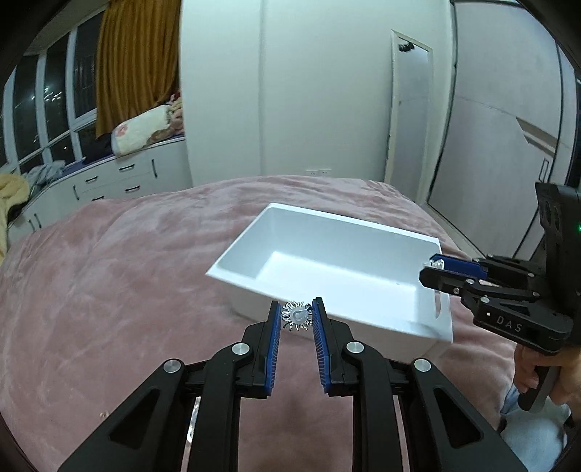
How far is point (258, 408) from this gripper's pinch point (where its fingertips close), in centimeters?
17.8

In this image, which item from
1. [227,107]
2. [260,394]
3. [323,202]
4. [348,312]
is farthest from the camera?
[227,107]

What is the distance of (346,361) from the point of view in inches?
2.77

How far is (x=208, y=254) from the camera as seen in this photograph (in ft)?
1.327

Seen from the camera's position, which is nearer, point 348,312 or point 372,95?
point 348,312

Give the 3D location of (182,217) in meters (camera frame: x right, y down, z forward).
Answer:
(-0.270, -0.079, 0.493)

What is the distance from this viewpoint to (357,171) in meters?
1.375

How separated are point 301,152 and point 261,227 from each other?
1.013m

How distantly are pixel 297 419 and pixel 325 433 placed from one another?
3.7 cm

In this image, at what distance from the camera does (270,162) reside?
120.5cm

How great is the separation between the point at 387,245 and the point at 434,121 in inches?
60.79

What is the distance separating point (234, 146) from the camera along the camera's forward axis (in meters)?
1.013

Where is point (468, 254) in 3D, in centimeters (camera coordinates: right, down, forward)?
(128.2, 3.0, 126.2)

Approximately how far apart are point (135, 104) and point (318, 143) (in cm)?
159.4

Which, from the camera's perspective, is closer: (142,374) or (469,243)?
(142,374)

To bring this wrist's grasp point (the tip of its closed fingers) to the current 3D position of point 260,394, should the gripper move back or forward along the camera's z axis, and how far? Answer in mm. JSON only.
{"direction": "back", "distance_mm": 70}

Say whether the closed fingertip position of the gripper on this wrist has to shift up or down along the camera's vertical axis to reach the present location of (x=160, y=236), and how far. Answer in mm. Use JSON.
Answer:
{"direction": "up", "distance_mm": 66}

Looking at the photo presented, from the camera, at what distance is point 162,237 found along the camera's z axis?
0.439m

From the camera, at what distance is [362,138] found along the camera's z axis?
122.7 cm

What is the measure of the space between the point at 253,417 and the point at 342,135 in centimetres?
137.0

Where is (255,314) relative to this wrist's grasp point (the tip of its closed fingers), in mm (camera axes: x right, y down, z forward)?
(-51, 53, 164)

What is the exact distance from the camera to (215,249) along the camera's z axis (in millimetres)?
415

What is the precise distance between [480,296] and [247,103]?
1122 mm

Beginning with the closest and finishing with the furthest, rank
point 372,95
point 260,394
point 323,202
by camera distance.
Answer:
point 260,394
point 323,202
point 372,95

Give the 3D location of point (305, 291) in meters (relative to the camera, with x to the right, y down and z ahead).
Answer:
(0.021, 0.066, 0.356)

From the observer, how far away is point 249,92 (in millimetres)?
853
